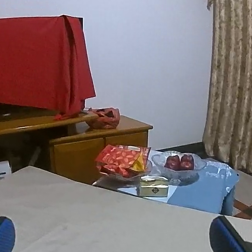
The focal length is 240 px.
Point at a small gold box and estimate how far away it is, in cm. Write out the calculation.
Pixel: (153, 187)
Endpoints: (138, 186), (168, 187)
Apparent size = sqrt((168 - 138)^2 + (187 - 186)^2) = 30 px
Actual size: about 12.9 cm
Depth = focal length * actual size / apparent size = 240 * 12.9 / 30 = 103.2 cm
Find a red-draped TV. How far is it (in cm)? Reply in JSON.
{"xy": [2, 70], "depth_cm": 135.7}
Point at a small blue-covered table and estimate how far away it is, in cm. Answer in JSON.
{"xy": [204, 191], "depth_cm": 103.5}
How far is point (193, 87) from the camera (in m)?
2.613
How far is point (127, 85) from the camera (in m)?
2.202
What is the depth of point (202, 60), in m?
2.565
